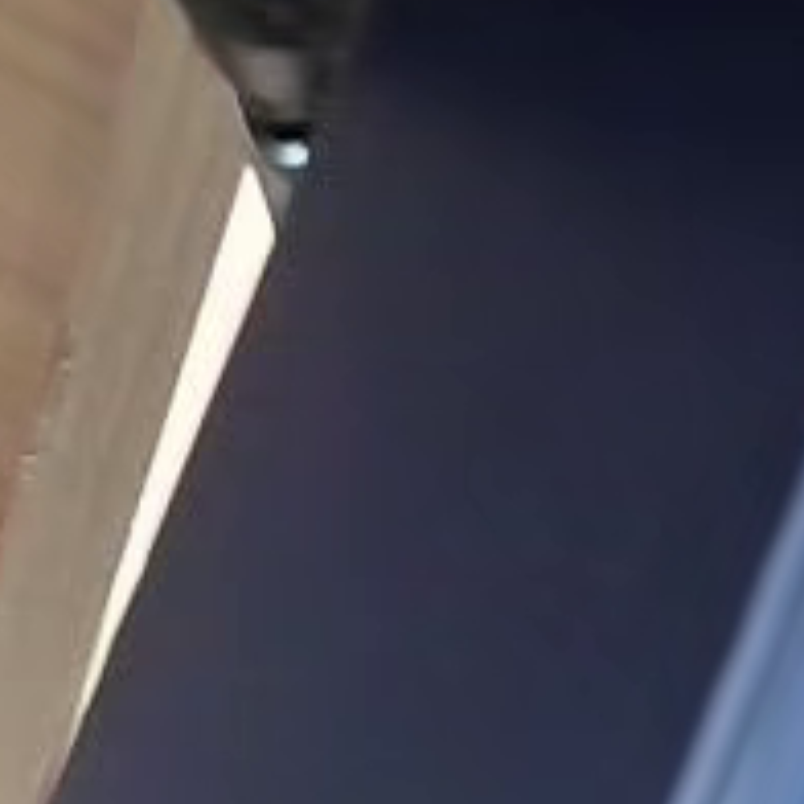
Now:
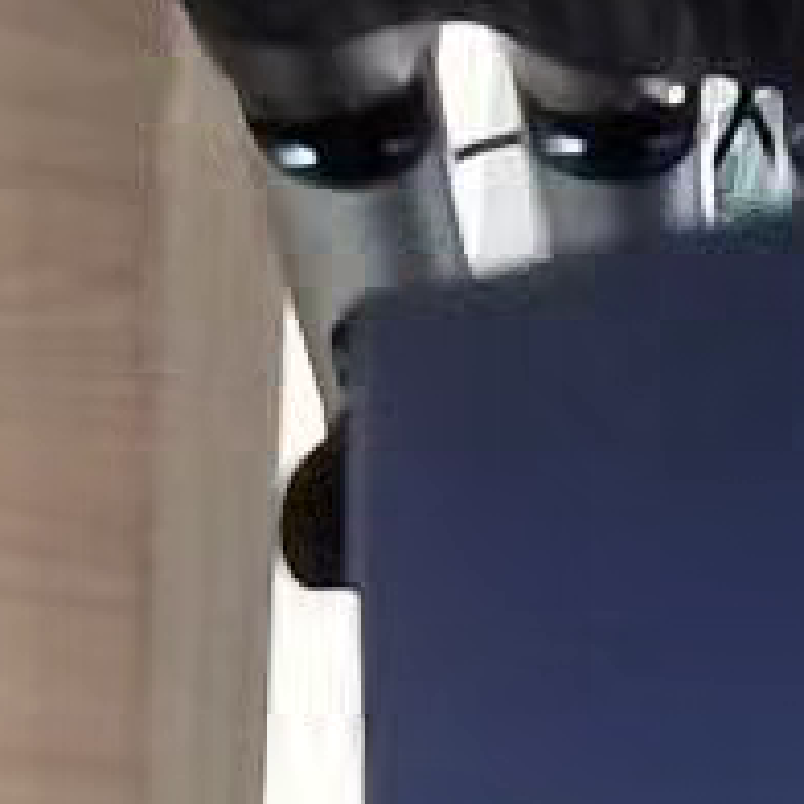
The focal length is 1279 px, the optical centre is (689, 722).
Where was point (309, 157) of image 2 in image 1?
on the gripper
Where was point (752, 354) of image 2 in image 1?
out of view
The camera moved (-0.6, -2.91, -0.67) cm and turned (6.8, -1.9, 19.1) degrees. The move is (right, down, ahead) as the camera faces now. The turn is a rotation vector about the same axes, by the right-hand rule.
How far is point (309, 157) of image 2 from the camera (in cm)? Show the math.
Match in image 1: it moves with the camera, so can't triangulate
Estimated depth: about 9.8 cm
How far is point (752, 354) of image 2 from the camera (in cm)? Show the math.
Match in image 1: out of view, so can't triangulate
Estimated depth: about 6.2 cm
